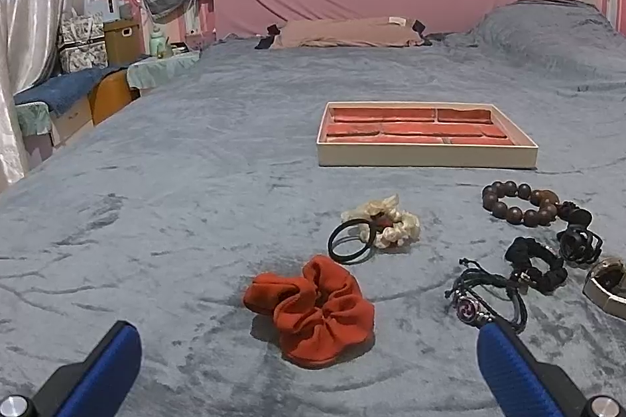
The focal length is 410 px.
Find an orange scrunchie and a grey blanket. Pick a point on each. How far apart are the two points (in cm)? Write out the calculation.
Orange scrunchie: at (313, 309), depth: about 28.3 cm
Grey blanket: at (172, 230), depth: about 44.6 cm
Offset across the image: about 16.4 cm
Depth offset = 44.6 - 28.3 = 16.3 cm
Total distance = sqrt(offset across the image^2 + depth offset^2) = sqrt(16.4^2 + 16.3^2) = 23.1 cm
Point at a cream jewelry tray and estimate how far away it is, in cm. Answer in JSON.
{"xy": [428, 156], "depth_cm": 55.8}
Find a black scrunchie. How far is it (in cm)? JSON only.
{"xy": [536, 264], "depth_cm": 35.2}
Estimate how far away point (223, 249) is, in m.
0.410
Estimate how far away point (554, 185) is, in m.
0.504
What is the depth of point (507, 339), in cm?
9.6
